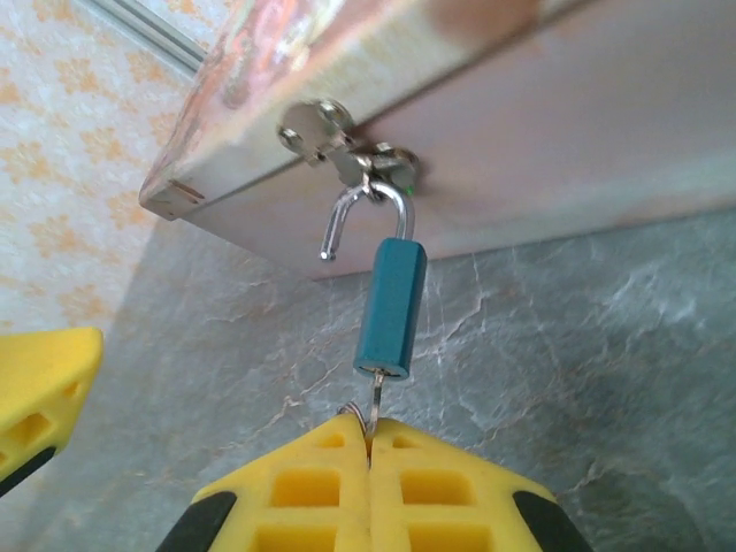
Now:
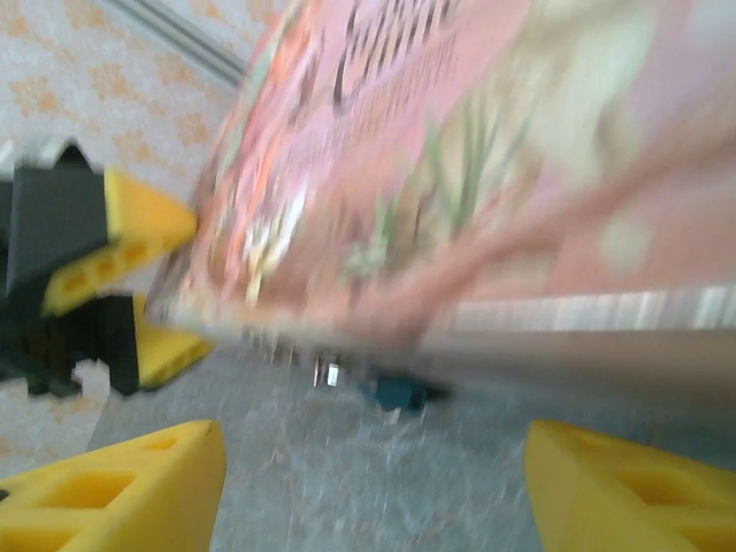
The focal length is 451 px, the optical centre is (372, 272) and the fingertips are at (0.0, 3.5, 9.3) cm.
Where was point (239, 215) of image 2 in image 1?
[263, 45]
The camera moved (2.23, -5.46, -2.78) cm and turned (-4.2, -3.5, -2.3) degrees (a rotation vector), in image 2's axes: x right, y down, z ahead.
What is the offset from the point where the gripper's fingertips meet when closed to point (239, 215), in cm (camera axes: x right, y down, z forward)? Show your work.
Match in image 1: (263, 45)
Lens distortion: small
With the camera's turn undone = (263, 45) rotated by (4.2, 3.5, 2.3) degrees = (298, 1)
Disparity in y = 1 - 215 = -214 px
Pixels from centre = 1 - 272 = -271 px
Depth = (focal length * move down - pixels from centre * move ahead) / disparity = (451 * (-5.46) - (-271) * (-2.78)) / (-214) = (-2462.46 - 753.38) / (-214) = -3215.84 / (-214) = 15.0 cm
Right of the camera = (x - centre x) * depth / focal length = (239 - 372) * 15.0 / 451 = -4.4 cm
Down from the camera = (y - centre y) * depth / focal length = (215 - 272) * 15.0 / 451 = -1.9 cm
Offset = (right, down, depth) - fingertips = (-4.4, -1.9, 15.0) - (0.0, 3.5, 9.3) = (-4.4, -5.4, 5.7) cm
Would the fingertips close on that exact spot? no
